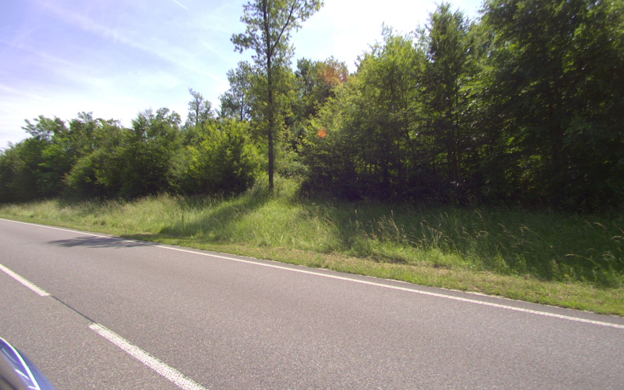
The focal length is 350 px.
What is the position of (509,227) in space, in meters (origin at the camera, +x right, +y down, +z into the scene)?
(5.36, 0.85, 9.72)

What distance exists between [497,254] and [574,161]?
4.47 m

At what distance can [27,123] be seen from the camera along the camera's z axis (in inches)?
1890

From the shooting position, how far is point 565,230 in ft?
30.0

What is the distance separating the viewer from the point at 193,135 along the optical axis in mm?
51494

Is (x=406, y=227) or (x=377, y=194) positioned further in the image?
(x=377, y=194)

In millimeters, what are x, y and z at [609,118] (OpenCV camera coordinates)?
(8199, -2056, 9867)

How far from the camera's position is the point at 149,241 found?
40.6 feet

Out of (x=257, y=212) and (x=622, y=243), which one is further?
(x=257, y=212)

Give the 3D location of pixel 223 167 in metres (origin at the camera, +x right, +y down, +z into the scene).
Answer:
(-5.37, -1.58, 21.15)

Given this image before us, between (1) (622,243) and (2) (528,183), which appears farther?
(2) (528,183)

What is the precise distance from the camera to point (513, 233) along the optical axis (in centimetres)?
926

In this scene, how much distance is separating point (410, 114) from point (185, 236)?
9963 mm

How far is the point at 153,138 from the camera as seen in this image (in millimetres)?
27374

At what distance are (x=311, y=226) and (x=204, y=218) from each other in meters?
7.33

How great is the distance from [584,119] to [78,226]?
22.6 meters

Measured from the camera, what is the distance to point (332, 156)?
1719cm

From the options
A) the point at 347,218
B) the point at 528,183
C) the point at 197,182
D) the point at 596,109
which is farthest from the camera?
the point at 197,182

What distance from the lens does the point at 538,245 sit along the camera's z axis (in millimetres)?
8279

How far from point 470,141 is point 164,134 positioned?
23.0 meters

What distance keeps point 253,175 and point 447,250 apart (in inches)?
611

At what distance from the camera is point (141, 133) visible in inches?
1085

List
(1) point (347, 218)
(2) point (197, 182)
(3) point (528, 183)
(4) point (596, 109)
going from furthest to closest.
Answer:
(2) point (197, 182) > (1) point (347, 218) > (3) point (528, 183) > (4) point (596, 109)
